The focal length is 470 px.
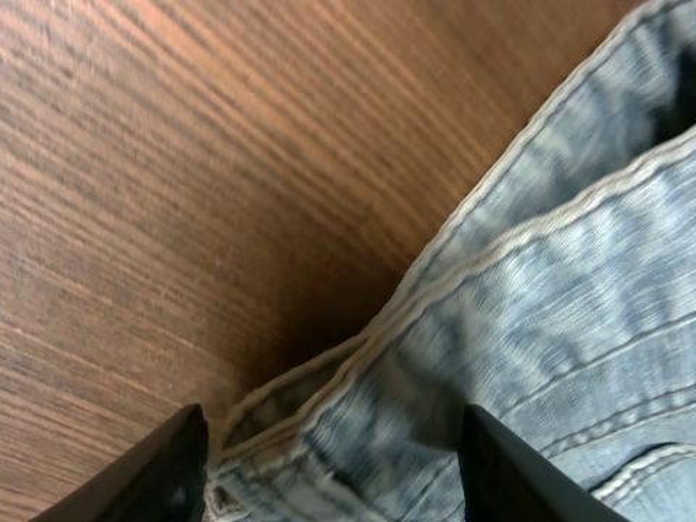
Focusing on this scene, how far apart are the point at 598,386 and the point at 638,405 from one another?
0.051 feet

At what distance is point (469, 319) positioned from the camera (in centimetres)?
8.3

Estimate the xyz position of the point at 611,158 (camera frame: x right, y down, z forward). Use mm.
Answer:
(72, -28, 129)

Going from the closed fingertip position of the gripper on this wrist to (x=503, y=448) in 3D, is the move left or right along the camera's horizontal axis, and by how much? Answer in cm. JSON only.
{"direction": "right", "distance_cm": 2.8}

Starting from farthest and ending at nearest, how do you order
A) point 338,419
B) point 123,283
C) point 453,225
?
point 453,225
point 123,283
point 338,419

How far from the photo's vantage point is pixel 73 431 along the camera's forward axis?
10.6 centimetres

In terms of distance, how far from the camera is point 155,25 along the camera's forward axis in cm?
9.2

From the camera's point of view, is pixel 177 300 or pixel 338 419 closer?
pixel 338 419

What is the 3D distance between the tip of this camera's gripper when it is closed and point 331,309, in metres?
0.032

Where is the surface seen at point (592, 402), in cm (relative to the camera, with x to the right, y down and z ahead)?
(5.4, 3.1, 10.4)

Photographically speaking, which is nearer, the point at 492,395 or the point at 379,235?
the point at 492,395

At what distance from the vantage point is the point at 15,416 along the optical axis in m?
0.101

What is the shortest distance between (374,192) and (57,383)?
0.084 metres

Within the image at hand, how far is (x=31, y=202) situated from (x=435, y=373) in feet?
0.281

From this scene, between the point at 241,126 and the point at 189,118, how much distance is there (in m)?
0.011

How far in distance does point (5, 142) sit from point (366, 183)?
7.5cm

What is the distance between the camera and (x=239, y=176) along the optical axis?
0.341 feet

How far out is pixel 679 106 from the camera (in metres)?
0.125

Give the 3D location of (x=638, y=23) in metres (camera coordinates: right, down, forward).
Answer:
(0.075, -0.062, 0.123)

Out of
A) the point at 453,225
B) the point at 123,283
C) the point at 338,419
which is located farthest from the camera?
the point at 453,225

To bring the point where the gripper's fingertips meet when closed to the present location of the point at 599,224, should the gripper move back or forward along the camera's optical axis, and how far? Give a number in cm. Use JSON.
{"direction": "back", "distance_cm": 1.7}

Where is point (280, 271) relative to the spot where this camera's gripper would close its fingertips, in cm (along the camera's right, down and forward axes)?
(-1.3, -3.1, 1.6)

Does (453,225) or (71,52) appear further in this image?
(453,225)

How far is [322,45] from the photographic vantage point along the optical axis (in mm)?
103

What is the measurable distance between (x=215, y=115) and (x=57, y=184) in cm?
3.5

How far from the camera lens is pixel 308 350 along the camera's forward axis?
4.67 inches

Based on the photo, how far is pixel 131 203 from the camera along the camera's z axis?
9.8cm
